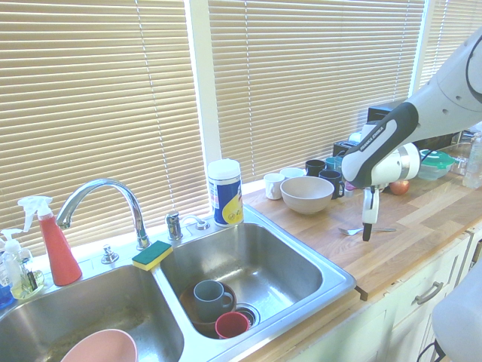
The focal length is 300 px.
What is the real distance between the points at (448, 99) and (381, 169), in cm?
22.0
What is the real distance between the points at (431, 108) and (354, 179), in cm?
22.6
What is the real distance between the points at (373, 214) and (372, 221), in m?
0.020
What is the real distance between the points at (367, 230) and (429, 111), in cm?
43.6
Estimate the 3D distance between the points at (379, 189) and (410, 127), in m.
0.326
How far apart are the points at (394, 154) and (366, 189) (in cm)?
16.1
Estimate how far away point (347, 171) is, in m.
0.694
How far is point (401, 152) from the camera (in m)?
0.674
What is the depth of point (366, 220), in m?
0.789
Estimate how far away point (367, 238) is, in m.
0.871
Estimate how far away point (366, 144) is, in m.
0.629
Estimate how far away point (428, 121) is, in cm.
50.8
